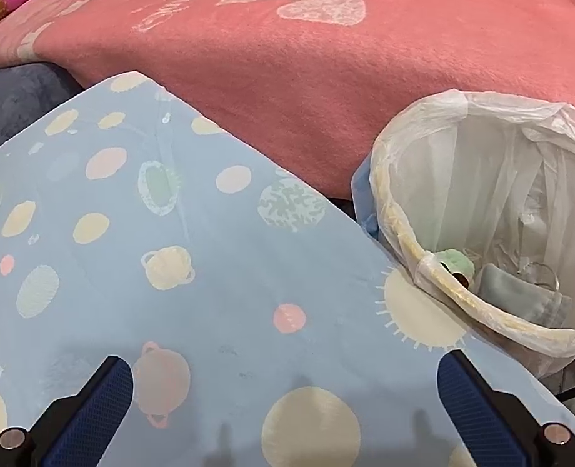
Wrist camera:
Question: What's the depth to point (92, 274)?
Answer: 26.2cm.

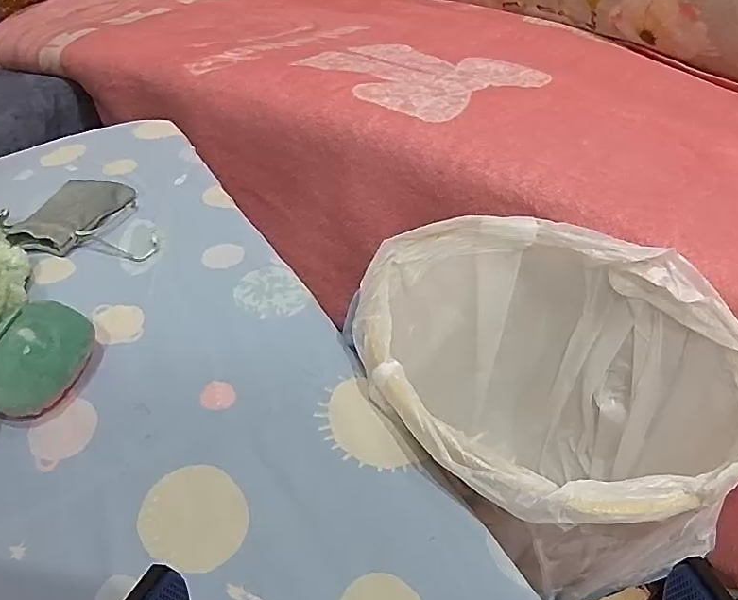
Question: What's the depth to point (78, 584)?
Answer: 20.9cm.

